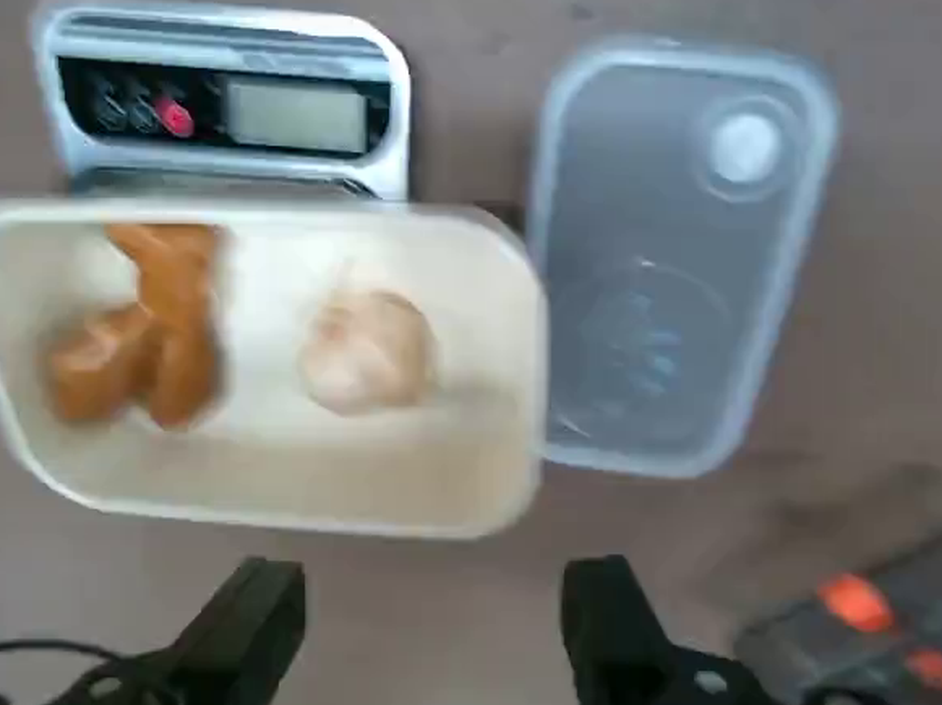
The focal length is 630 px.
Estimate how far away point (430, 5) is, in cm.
23.8
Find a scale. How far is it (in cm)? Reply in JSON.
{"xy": [172, 98], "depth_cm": 24.9}
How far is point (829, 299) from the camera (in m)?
0.27
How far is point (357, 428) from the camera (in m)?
0.27
